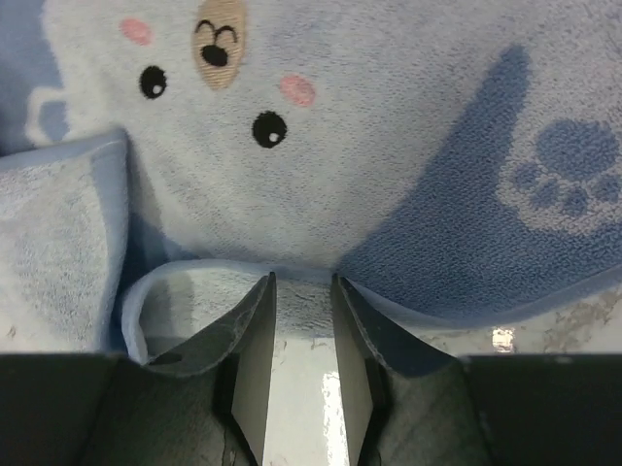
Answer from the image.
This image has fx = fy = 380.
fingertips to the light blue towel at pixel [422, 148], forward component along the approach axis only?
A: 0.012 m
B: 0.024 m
B
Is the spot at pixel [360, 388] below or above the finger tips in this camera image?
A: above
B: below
B
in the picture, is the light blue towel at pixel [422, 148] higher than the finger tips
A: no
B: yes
B
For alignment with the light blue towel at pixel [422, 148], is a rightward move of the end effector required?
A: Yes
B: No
A
